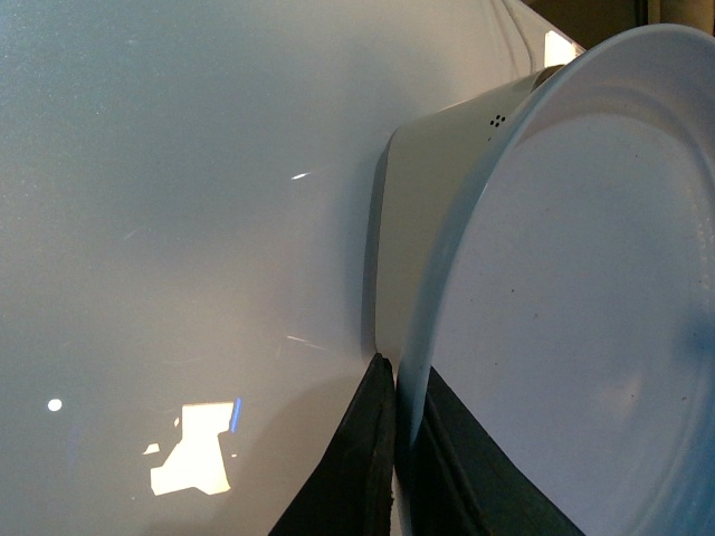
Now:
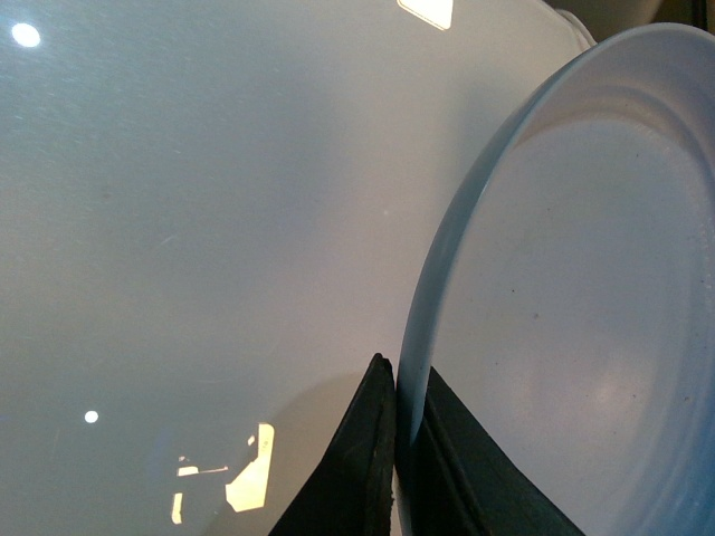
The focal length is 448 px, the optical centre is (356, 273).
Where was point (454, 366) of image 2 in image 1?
moved
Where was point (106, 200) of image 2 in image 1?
out of view
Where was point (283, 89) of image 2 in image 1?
[83, 23]
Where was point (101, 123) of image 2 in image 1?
out of view
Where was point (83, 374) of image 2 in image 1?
out of view
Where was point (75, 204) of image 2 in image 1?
out of view
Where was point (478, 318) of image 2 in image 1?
moved
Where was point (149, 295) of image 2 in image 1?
out of view
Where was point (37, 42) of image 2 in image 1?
out of view
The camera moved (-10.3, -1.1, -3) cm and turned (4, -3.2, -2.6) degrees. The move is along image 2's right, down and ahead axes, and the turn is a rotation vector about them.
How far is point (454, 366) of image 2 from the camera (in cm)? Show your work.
Same point in image 1: it moved, so can't triangulate
Depth by eye ≈ 11.6 cm
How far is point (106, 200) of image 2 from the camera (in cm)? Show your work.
Same point in image 1: out of view, so can't triangulate
Depth by eye ≈ 27.9 cm
